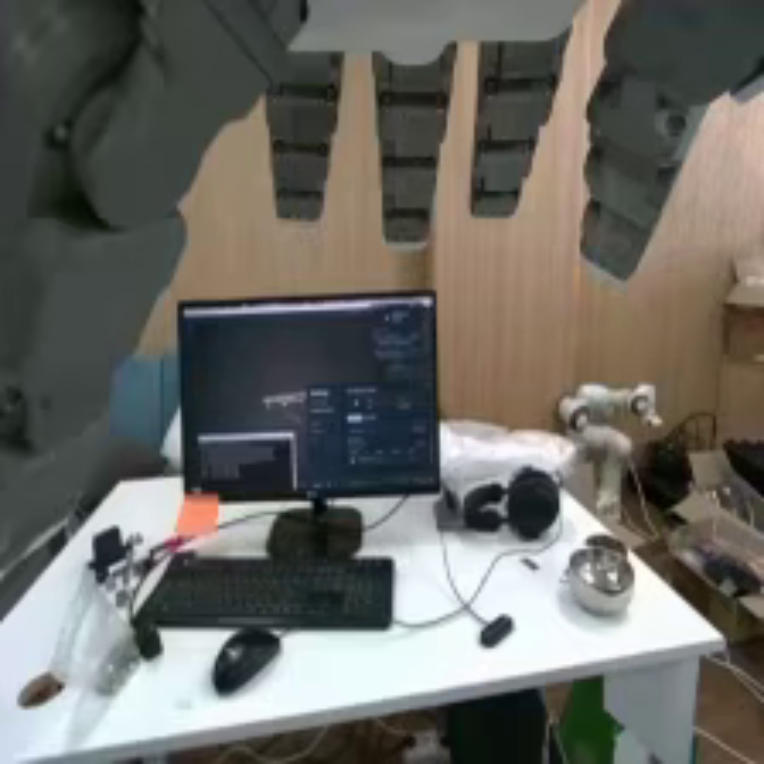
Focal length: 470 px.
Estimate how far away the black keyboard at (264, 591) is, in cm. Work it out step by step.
Actual size ≈ 42.7 cm
Edges: (159, 589), (391, 595)
Size in the image = √((391 − 159)² + (595 − 589)²) = 232 px
Depth = focal length × actual size ÷ size in the image = 470 × 42.7 ÷ 232 = 86.5 cm
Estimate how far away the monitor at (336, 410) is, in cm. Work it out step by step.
Actual size ≈ 53.5 cm
Edges: (182, 415), (434, 407)
Size in the image = √((434 − 182)² + (415 − 407)²) = 252 px
Depth = focal length × actual size ÷ size in the image = 470 × 53.5 ÷ 252 = 99.8 cm
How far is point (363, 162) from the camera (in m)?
2.655
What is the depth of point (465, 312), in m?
2.593
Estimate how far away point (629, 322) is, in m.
2.928
